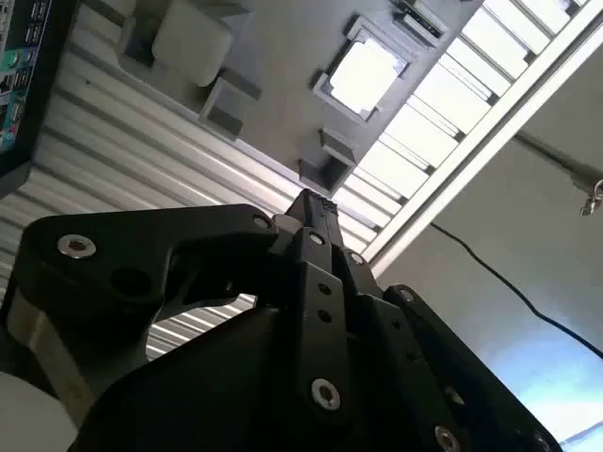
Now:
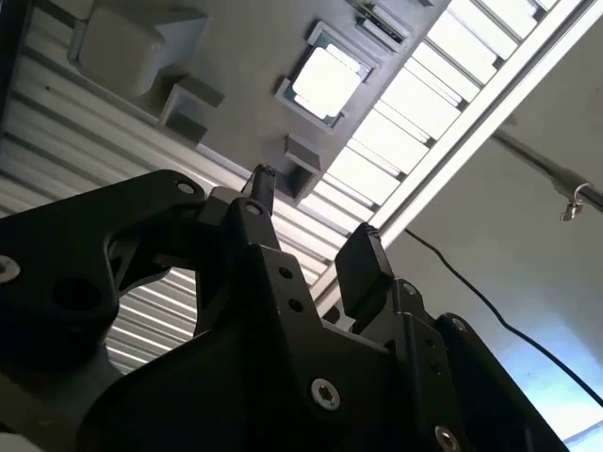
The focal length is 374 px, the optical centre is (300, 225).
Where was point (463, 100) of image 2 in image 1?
[493, 94]
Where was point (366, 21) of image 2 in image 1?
[407, 16]
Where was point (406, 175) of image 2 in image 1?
[435, 169]
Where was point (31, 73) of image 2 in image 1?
[73, 68]
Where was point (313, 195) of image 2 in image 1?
[343, 188]
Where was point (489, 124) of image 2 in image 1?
[516, 120]
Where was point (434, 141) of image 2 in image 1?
[464, 135]
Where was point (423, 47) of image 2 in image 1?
[458, 43]
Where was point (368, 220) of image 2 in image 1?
[396, 213]
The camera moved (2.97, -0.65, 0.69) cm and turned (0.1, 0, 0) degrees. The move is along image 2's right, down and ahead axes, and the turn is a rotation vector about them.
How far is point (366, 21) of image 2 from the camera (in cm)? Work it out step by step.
Match in image 1: (407, 16)
Lens distortion: small
Without the rotation = (407, 16) rotated by (-0.1, 0, 0) degrees = (407, 17)
Parallax in x = 407 - 366 = 41 px
Pixels from centre = 407 - 300 = 107 px
Depth = (focal length * move right - pixels from centre * move ahead) / parallax = (374 * 2.97 - 107 * 0.69) / 41 = (1110.78 - 73.83) / 41 = 1036.95 / 41 = 25.3 cm
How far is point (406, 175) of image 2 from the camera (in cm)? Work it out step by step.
Match in image 1: (435, 169)
Lens distortion: small
Without the rotation = (435, 169) rotated by (-0.1, 0, 0) degrees = (435, 170)
Parallax in x = 435 - 406 = 29 px
Pixels from centre = 435 - 300 = 135 px
Depth = (focal length * move right - pixels from centre * move ahead) / parallax = (374 * 2.97 - 135 * 0.69) / 29 = (1110.78 - 93.15) / 29 = 1017.63 / 29 = 35.1 cm
